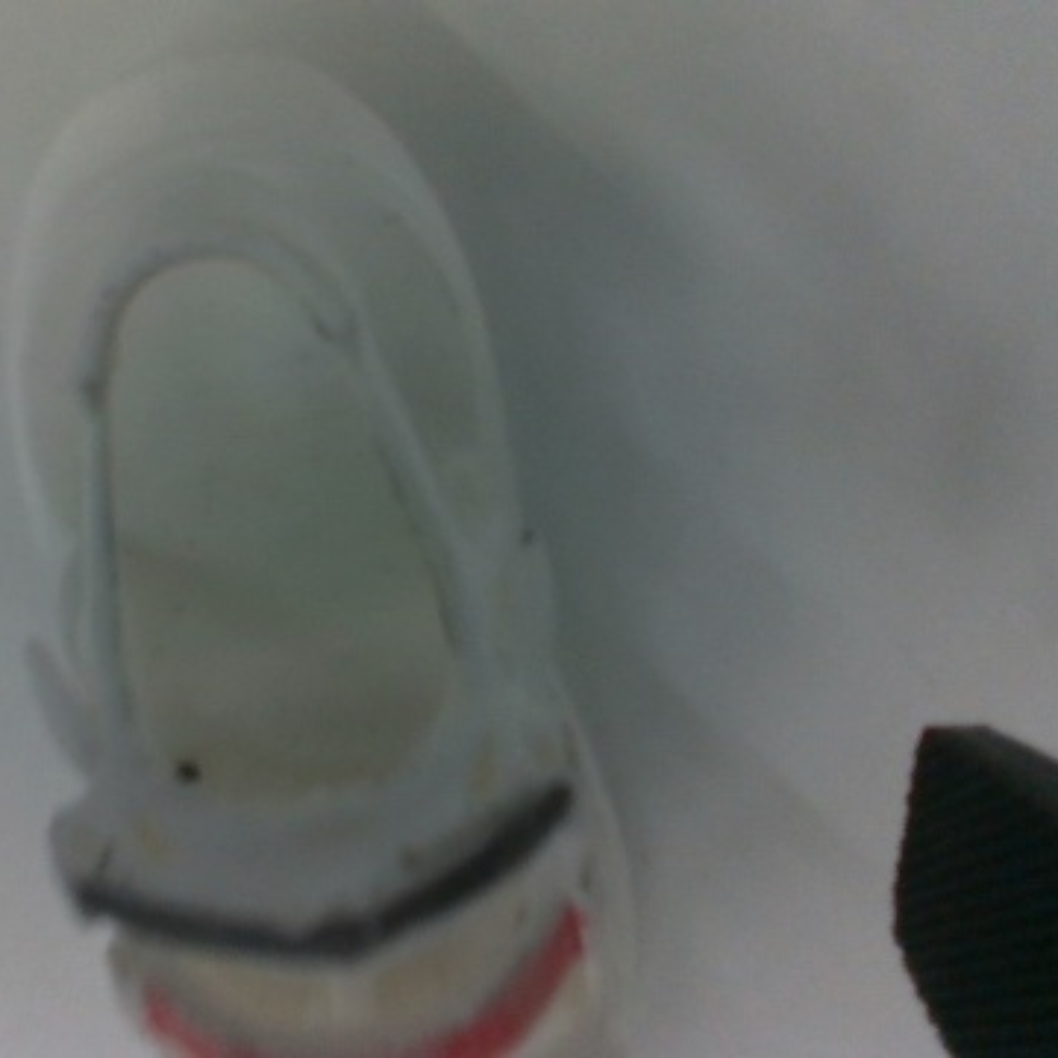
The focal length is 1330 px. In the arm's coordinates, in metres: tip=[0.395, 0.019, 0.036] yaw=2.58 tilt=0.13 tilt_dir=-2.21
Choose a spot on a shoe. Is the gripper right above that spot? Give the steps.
Shoe: pixel (274, 589)
Spot straight below the gripper: (360, 702)
Gap right in the picture ~ -0.009 m
Gap up in the picture ~ 0.014 m
Picture right, in the arm's axes = (cos(yaw), sin(yaw)) = (cos(2.58), sin(2.58)) = (-0.846, 0.533)
Picture up, in the arm's axes = (-sin(yaw), cos(yaw)) = (-0.533, -0.846)
Move = gap right * picture right + gap up * picture up = -0.009 * (-0.846, 0.533) + 0.014 * (-0.533, -0.846) = (0.000, -0.017) m
Target = tip + move = (0.395, 0.019) + (0.000, -0.017) = (0.395, 0.002) m
Length of the move = sqrt(0.000**2 + (-0.017)**2) = 0.017 m
Lined up (within 0.02 m)? 0.017 < 0.02, so yes
